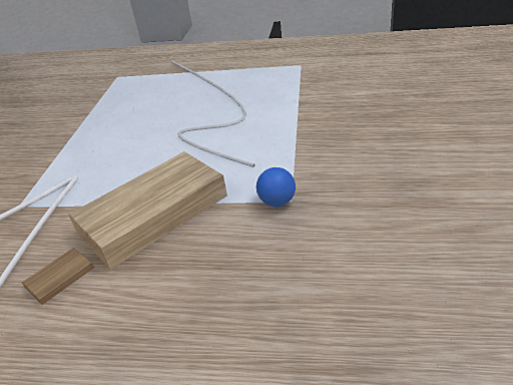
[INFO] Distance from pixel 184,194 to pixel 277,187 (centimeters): 9.2
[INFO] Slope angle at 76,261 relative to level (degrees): 0
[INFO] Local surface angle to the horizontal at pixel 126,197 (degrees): 0
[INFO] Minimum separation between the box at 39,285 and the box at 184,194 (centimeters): 0.9
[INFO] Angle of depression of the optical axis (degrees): 38
